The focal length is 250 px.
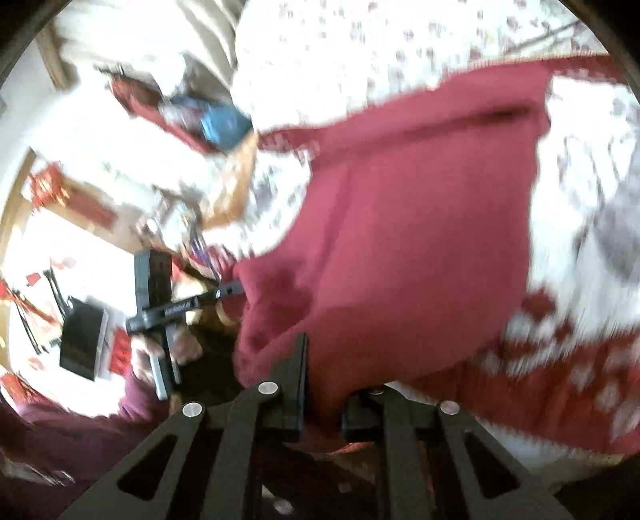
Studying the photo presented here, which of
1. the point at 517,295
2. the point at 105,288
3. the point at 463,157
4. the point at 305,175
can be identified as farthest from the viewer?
the point at 105,288

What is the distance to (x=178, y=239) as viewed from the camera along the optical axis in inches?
59.22

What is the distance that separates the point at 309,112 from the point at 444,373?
2.459 feet

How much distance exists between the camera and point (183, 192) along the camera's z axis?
1540mm

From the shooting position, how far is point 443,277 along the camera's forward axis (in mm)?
140

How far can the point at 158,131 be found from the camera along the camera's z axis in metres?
1.109

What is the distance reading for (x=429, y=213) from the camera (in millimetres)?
170

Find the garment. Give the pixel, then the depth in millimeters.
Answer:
(420,240), 169 millimeters

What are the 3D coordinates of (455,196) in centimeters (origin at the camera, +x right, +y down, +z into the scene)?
(10.3, -5.8, 15.4)

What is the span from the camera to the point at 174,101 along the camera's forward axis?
889mm

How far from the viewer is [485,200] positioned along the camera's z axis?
0.134 metres

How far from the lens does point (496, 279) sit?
112mm

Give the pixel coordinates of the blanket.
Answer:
[580, 360]

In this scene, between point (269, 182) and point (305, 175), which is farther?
point (269, 182)

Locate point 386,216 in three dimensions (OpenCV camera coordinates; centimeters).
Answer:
(6.2, -5.3, 20.7)

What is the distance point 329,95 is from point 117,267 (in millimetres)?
2119

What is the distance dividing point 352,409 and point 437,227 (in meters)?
0.141

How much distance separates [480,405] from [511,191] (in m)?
0.147

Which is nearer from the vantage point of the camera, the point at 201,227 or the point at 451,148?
the point at 451,148
